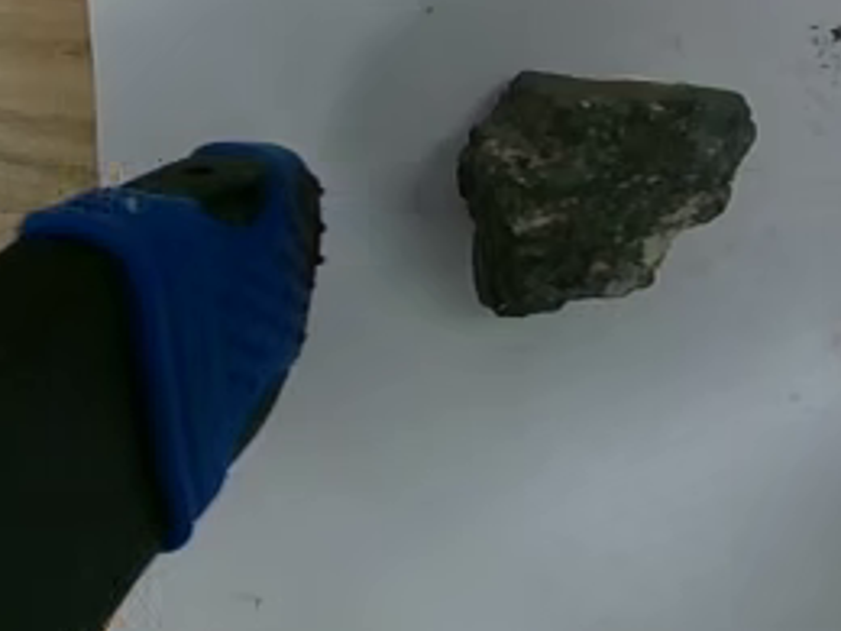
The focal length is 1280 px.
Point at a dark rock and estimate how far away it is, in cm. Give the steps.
Position in the image: (583, 176)
Endpoints: (461, 188), (719, 211)
Size in the image = √((719 - 461)² + (211 - 188)²) = 259 px
Real size ≈ 2.3 cm
Distance from the camera = focal length × real size / size in the image = 1280 × 2.3 / 259 = 11.4 cm
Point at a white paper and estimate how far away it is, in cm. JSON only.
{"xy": [700, 606], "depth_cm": 14.4}
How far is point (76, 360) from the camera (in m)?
0.089
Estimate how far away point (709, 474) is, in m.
0.138
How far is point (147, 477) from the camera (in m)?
0.100
